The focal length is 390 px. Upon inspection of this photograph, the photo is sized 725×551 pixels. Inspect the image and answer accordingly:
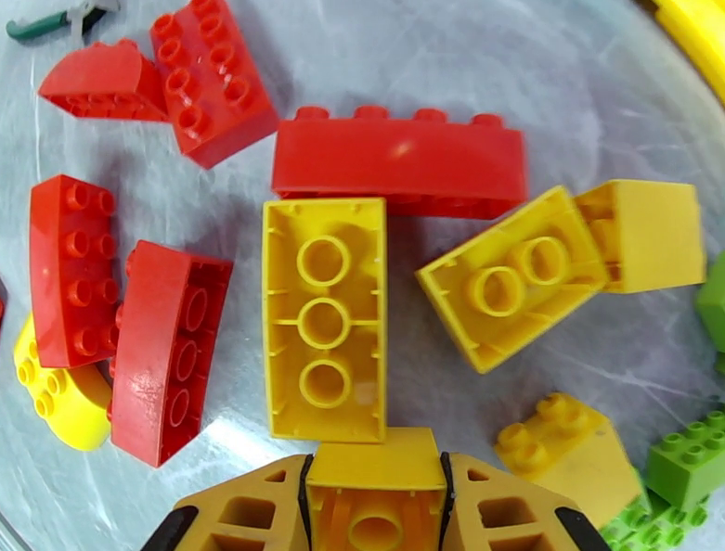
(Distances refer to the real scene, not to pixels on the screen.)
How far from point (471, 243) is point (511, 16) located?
0.341 feet

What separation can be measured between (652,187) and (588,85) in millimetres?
59

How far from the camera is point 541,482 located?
3.42 inches

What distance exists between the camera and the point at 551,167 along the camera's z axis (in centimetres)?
12.0

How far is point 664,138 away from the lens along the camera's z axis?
4.64 inches

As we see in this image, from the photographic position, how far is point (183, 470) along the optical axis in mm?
123

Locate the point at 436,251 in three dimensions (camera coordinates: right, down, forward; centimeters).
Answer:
(2.3, -0.7, 12.1)

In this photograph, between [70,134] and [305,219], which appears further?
[70,134]

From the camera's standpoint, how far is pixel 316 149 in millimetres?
92

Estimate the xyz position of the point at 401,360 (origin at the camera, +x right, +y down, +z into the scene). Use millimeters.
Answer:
(12, 26, 121)

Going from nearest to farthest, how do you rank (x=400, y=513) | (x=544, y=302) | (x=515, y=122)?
(x=400, y=513) < (x=544, y=302) < (x=515, y=122)

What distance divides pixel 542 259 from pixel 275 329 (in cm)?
7.5

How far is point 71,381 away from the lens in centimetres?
10.6

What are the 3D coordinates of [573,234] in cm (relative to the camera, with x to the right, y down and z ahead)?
(5.9, -1.2, 9.8)

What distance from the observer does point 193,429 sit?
119 millimetres

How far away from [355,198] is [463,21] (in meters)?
0.091

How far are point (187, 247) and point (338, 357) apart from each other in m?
0.066

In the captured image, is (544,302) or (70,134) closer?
(544,302)

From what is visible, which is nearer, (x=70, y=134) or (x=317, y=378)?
(x=317, y=378)

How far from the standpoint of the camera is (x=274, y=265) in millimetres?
101

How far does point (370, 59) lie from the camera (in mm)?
123

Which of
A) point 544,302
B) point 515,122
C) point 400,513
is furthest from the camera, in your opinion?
point 515,122

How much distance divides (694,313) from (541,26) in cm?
13.5
